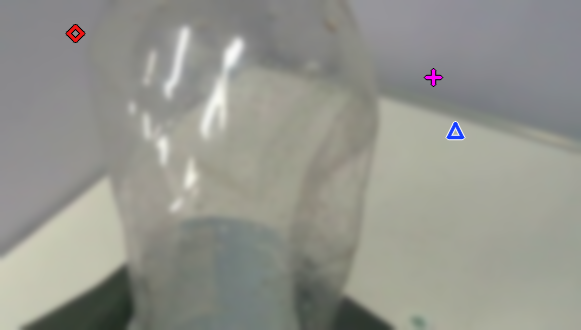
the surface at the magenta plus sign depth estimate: 89.2 cm
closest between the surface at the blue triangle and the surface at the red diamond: the surface at the red diamond
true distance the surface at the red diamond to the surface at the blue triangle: 58.5 cm
